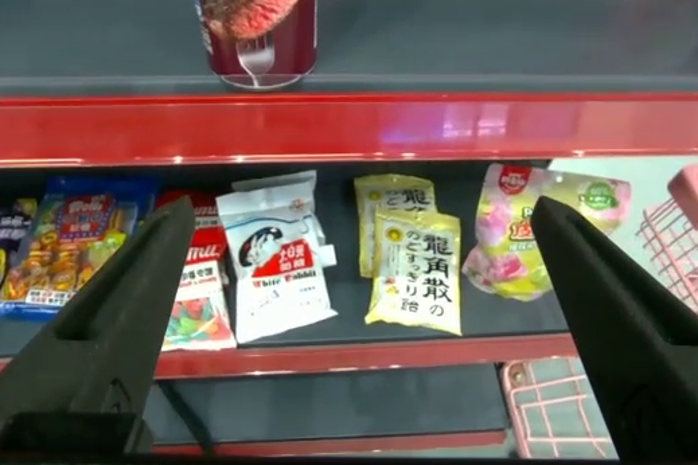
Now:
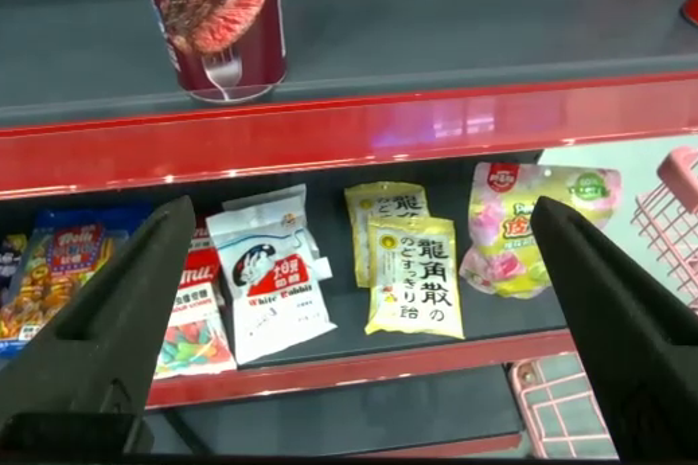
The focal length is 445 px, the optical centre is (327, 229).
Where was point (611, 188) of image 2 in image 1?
[620, 200]
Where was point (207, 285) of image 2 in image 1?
[213, 263]
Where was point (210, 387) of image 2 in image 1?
[208, 363]
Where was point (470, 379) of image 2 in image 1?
[461, 375]
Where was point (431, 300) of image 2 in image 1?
[432, 295]
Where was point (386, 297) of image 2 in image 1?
[388, 289]
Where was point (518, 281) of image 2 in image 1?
[519, 283]
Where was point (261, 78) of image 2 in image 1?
[291, 68]
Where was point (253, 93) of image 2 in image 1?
[282, 81]
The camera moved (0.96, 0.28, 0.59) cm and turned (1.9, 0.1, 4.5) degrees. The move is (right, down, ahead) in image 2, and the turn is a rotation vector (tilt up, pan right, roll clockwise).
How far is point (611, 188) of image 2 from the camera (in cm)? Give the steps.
Same point in image 1: (620, 200)
Lens distortion: small
With the camera's turn undone = (620, 200) rotated by (-1.9, -0.1, -4.5) degrees = (616, 192)
Parallax in x = 616 - 611 = 5 px, too small to triangulate
Depth: about 53.1 cm
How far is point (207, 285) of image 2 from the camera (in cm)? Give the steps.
Same point in image 1: (213, 263)
Lens distortion: small
With the camera's turn undone = (213, 263) rotated by (-1.9, -0.1, -4.5) degrees = (215, 287)
Parallax in x = 215 - 207 = 8 px, too small to triangulate
Depth: about 60.5 cm
